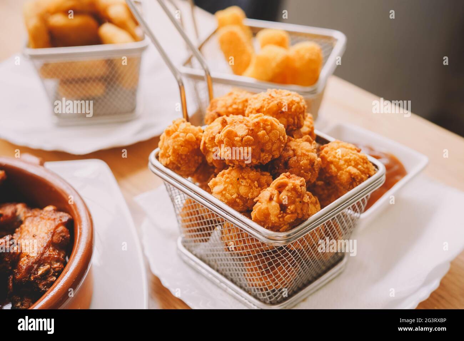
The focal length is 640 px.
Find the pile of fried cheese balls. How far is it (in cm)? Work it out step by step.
Position in the image: (269, 161)
Edge pixels: (164, 133), (364, 180)
Span in the image = sqrt((364 - 164)**2 + (180 - 133)**2) = 205 px
Actual span ~ 11.7 cm
Distance = focal length * actual span / span in the image = 640 * 11.7 / 205 = 36.5 cm
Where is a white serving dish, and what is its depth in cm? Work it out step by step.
Position in the image: (108, 235)
Edge pixels: (85, 160), (132, 308)
Span in the image = sqrt((132 - 85)**2 + (308 - 160)**2) = 155 px
Actual span ~ 9.9 cm
Distance = focal length * actual span / span in the image = 640 * 9.9 / 155 = 40.9 cm
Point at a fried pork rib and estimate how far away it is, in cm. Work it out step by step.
Position in the image: (41, 248)
Edge pixels: (32, 289), (51, 206)
Span in the image = sqrt((51 - 32)**2 + (289 - 206)**2) = 85 px
Actual span ~ 4.7 cm
Distance = focal length * actual span / span in the image = 640 * 4.7 / 85 = 35.4 cm
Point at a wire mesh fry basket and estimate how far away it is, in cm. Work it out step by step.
Position in the image: (260, 247)
Edge pixels: (180, 232), (346, 254)
Span in the image = sqrt((346 - 180)**2 + (254 - 232)**2) = 167 px
Actual span ~ 9.9 cm
Distance = focal length * actual span / span in the image = 640 * 9.9 / 167 = 37.9 cm
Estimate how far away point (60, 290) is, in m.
0.328
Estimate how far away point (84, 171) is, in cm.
46.8
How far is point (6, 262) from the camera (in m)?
0.347
